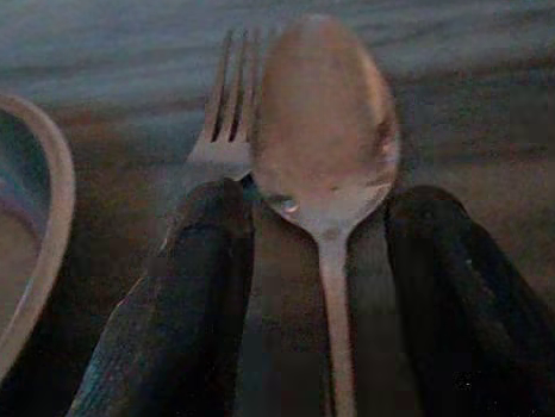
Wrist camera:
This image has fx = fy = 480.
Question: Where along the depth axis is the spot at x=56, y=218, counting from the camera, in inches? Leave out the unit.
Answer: 4.0

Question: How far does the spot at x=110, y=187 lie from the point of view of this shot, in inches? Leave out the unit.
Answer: 5.7

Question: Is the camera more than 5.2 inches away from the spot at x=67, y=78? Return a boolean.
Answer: True

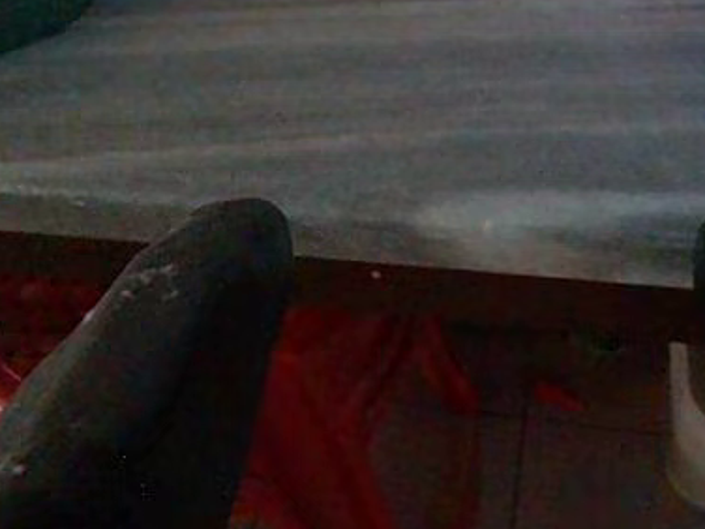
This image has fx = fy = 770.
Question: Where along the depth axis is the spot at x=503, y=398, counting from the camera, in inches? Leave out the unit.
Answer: 33.5

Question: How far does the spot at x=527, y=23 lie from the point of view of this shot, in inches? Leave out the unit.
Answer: 7.3

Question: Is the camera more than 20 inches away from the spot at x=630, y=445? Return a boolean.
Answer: True

